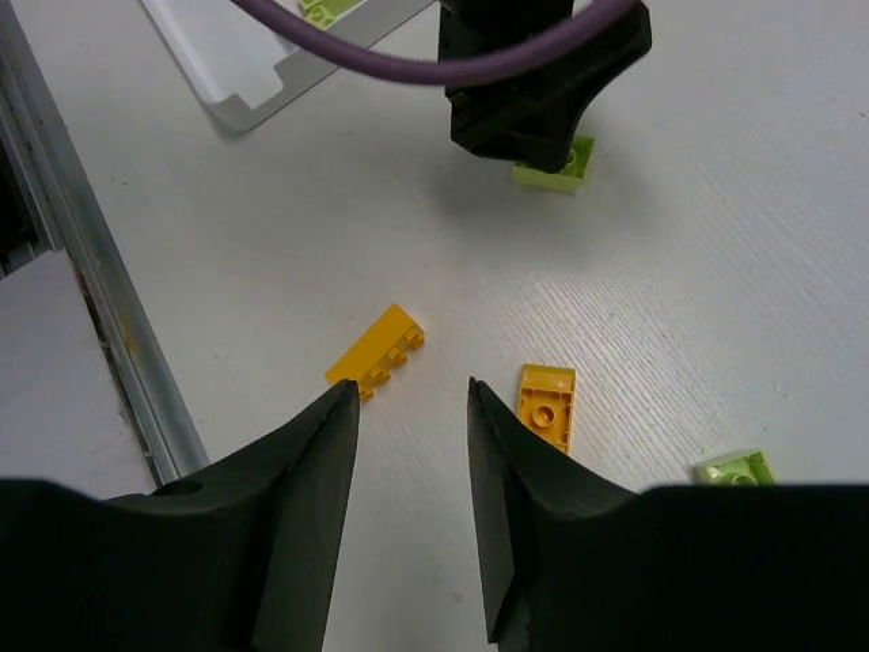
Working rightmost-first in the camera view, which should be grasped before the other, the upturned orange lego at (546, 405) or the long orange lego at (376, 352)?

the upturned orange lego

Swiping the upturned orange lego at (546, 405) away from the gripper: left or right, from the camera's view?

right

